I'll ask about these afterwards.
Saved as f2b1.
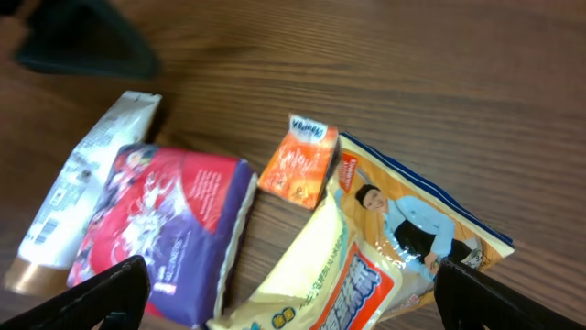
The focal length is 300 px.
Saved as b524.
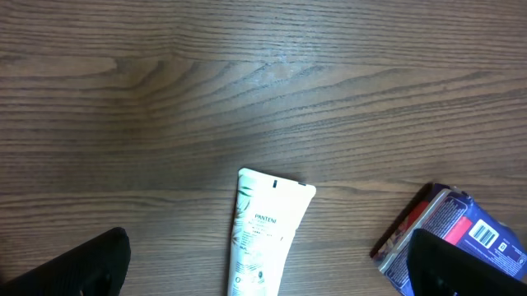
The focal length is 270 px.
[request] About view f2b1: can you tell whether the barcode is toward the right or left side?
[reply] left
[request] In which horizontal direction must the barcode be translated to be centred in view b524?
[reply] left
